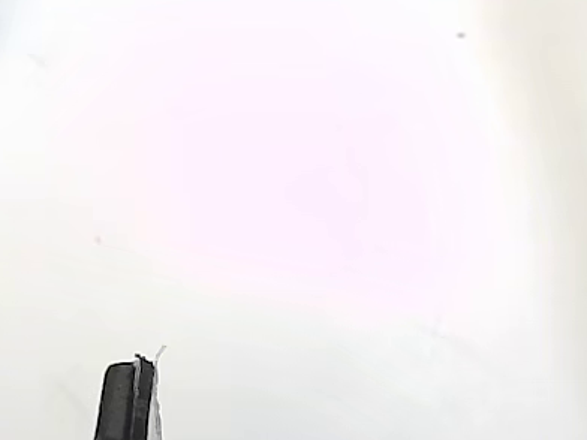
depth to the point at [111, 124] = 31.8 centimeters.
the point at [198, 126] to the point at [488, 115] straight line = 9.1 centimeters.
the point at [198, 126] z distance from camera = 31.8 centimeters.
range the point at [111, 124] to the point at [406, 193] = 9.3 centimeters.
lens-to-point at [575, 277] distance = 29.9 centimeters.
